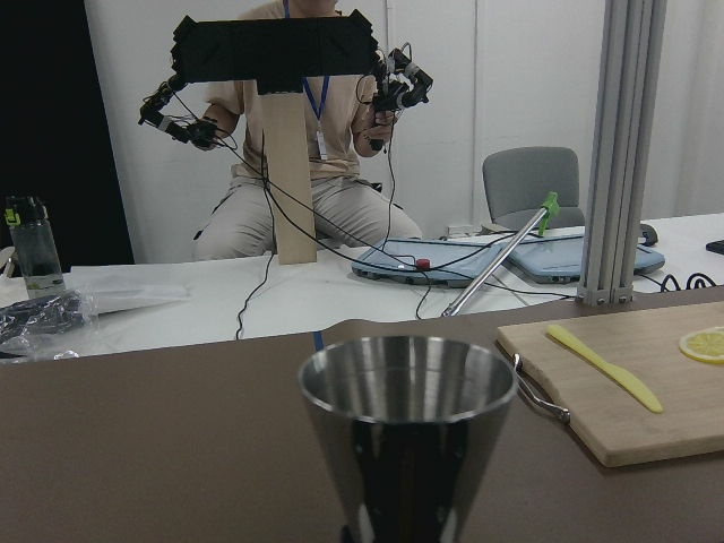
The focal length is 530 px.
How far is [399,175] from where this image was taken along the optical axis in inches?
103.50

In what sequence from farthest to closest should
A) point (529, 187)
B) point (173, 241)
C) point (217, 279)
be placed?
point (173, 241), point (529, 187), point (217, 279)

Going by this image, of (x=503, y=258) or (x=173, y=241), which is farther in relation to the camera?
(x=173, y=241)

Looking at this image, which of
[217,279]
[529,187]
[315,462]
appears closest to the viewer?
[315,462]

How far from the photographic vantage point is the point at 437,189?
268.8 cm

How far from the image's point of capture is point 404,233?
1477 mm

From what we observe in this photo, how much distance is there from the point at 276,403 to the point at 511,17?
2.470 m

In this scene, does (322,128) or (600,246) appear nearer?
(600,246)

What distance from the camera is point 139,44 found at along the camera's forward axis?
2223 millimetres

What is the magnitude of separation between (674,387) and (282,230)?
3.009ft

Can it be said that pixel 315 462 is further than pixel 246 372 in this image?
No

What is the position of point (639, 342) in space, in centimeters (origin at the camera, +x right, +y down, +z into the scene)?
(30.8, 7.5, 58.5)

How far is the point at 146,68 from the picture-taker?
88.84 inches

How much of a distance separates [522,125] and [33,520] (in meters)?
2.652

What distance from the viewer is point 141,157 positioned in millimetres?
2367

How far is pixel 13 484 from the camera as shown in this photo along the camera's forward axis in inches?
17.34

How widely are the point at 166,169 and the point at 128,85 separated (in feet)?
1.246

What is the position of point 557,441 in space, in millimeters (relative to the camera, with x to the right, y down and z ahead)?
(170, 146, 459)

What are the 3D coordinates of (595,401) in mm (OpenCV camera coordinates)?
(215, 117, 485)

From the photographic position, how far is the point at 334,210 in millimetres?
1590

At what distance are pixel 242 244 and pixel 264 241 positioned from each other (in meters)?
0.077

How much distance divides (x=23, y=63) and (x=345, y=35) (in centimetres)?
163.0

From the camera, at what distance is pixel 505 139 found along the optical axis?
8.718 feet
